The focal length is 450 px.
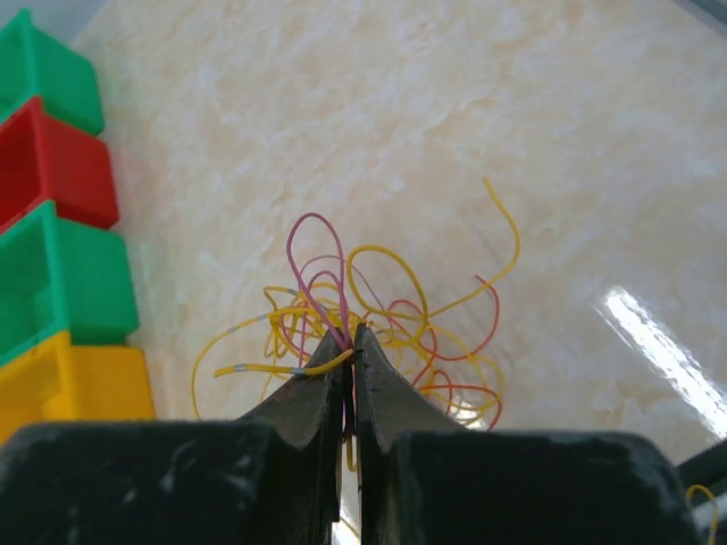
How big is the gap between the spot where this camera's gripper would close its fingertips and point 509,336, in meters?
0.166

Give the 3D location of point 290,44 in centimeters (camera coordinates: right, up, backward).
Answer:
(-6.8, 21.4, -40.8)

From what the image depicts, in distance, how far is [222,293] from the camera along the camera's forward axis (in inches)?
15.14

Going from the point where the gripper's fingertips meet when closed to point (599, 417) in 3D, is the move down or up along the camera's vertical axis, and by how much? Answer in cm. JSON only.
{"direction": "down", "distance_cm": 6.1}

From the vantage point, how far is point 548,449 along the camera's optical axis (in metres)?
0.033

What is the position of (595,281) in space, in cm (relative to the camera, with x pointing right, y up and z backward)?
(14.1, -0.3, -26.9)

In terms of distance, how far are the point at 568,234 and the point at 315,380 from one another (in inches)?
9.28

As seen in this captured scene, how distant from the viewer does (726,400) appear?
233 mm

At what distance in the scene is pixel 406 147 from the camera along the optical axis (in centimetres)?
33.9

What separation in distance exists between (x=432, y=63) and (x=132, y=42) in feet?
1.238

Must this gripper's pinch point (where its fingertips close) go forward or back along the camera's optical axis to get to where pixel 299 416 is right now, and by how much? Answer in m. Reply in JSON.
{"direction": "back", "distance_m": 0.070}

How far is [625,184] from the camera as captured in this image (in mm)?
272

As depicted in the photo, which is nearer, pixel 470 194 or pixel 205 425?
pixel 205 425

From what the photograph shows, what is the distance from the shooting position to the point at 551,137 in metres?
0.296

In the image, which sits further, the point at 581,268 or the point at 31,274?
the point at 31,274

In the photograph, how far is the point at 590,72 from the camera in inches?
11.57

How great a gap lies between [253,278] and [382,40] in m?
0.226

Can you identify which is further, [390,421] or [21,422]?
[21,422]

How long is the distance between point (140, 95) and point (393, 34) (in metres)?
0.296

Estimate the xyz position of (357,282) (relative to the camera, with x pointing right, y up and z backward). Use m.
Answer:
(-0.005, -0.004, -0.334)

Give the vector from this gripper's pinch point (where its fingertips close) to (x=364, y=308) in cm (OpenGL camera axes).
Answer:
(0.4, -0.3, -17.7)

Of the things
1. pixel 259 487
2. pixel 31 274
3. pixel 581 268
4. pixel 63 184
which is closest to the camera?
pixel 259 487

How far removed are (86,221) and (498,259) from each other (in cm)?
38.7

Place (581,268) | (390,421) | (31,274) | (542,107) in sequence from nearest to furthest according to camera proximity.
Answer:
(390,421) → (581,268) → (542,107) → (31,274)

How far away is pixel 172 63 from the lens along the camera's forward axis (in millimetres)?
474

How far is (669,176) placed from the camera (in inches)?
10.37

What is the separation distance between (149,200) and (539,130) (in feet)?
1.201
